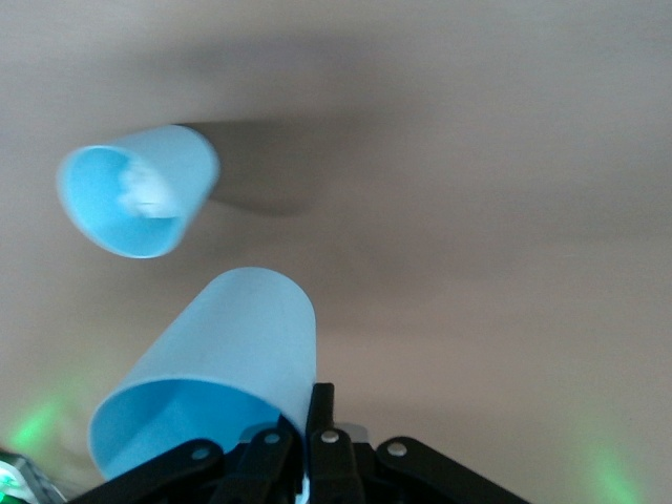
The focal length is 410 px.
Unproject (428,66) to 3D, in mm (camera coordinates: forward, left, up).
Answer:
(259, -58, 120)

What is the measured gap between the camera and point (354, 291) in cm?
36.3

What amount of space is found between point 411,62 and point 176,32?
157 millimetres

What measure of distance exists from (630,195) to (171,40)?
0.335 metres

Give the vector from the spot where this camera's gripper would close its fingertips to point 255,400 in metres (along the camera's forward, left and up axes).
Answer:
(0.028, 0.028, -0.010)

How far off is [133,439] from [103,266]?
29.0cm

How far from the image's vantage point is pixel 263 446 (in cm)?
11.2

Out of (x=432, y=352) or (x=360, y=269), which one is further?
(x=432, y=352)

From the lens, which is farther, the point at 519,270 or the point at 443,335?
the point at 443,335

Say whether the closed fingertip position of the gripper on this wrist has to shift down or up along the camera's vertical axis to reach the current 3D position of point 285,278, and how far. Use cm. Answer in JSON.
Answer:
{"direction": "up", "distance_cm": 4.8}

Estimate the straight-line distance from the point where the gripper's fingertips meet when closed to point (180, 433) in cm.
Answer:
5.8

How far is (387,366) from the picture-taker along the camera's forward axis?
16.03 inches

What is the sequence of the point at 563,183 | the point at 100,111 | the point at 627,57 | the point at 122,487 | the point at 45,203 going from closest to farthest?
the point at 122,487 → the point at 627,57 → the point at 563,183 → the point at 100,111 → the point at 45,203

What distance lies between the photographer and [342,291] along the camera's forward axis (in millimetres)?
365

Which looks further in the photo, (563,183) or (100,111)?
(100,111)

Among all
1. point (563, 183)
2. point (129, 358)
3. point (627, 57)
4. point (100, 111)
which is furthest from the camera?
point (129, 358)

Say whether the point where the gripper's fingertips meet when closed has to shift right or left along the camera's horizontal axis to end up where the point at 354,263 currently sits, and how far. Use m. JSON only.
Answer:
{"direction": "right", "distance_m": 0.024}

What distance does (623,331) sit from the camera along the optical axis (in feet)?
1.117

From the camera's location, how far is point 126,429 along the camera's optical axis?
0.148 meters

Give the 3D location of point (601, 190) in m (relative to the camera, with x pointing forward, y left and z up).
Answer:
(0.283, -0.185, 0.044)

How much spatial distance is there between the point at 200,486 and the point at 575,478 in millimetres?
497

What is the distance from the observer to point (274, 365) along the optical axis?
0.140 meters

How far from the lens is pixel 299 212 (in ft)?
1.084

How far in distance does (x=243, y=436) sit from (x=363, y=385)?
0.263 metres

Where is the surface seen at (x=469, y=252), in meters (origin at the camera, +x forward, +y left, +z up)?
(0.326, -0.105, 0.001)

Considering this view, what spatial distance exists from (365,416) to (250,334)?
0.344 metres

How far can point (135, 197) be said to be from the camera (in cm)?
27.4
